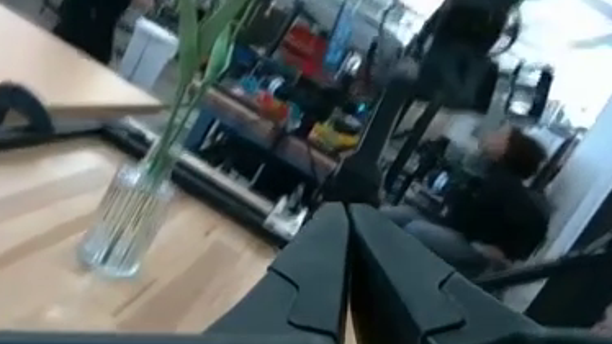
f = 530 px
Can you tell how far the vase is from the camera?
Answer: about 0.463 metres
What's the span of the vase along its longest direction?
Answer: about 0.126 metres
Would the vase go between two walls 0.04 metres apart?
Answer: nope
